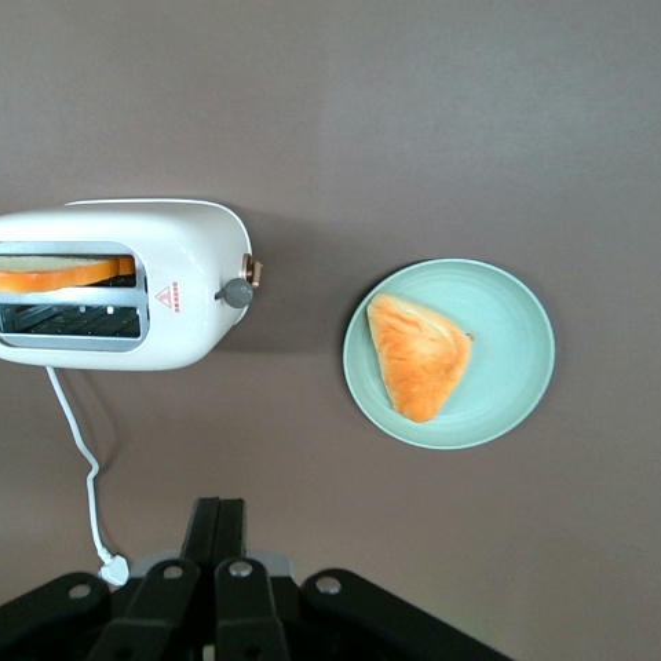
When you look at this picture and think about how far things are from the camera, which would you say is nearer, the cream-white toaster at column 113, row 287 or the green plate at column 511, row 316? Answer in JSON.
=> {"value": "cream-white toaster"}
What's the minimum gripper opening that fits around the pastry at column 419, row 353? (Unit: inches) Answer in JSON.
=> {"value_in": 4.1}
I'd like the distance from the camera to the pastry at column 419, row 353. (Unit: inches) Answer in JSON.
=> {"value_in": 19.7}
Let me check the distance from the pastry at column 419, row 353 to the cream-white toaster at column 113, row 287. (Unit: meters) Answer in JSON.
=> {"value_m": 0.283}
